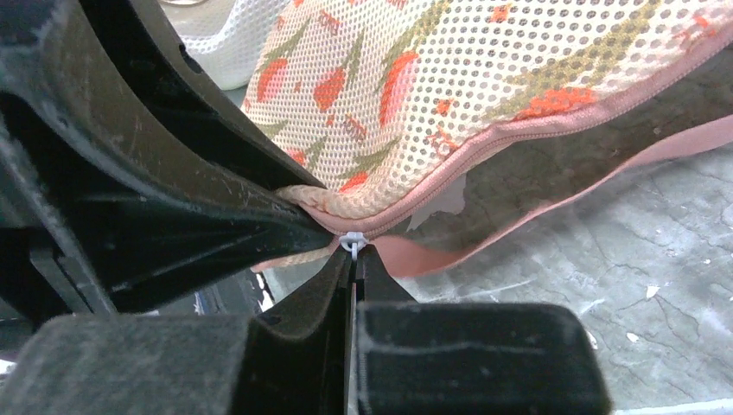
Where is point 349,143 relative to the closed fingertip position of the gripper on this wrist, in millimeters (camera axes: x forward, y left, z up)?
(8, 4, 45)

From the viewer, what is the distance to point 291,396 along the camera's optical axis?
5.0 cm

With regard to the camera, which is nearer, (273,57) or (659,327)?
(659,327)

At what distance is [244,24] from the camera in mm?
254

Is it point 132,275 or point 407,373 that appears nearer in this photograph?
point 407,373

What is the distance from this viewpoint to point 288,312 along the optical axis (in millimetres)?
79

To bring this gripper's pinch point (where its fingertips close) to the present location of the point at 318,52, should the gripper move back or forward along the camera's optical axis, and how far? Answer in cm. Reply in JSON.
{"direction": "forward", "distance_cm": 3.1}

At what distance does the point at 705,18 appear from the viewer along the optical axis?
3.34 inches

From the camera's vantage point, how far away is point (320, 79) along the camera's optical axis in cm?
17.8

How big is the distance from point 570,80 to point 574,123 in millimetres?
11

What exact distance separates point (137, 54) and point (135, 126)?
0.089 ft

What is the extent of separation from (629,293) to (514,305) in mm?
130

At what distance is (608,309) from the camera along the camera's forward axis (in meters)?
0.138

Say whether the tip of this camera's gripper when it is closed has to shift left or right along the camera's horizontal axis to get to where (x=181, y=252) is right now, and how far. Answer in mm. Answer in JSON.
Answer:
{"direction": "left", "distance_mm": 55}

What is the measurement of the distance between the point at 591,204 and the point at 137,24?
0.517 feet

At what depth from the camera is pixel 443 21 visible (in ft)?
0.402

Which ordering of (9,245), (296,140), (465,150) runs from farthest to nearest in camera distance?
(296,140)
(465,150)
(9,245)

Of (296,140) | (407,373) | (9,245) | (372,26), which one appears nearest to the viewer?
(407,373)

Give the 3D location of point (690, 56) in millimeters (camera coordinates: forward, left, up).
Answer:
(88, -75, 35)

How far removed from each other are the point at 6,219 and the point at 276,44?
0.548 feet

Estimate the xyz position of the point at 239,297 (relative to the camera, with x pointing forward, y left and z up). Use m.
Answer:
(0.262, 0.094, -0.064)

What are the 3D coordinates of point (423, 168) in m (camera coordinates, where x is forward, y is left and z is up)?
(0.115, -0.016, 0.011)

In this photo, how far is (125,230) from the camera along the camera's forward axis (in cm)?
10.9

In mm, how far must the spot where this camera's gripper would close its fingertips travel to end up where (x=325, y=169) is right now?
44

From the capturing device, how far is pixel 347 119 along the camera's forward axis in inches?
6.32

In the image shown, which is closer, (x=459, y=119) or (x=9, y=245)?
(x=9, y=245)
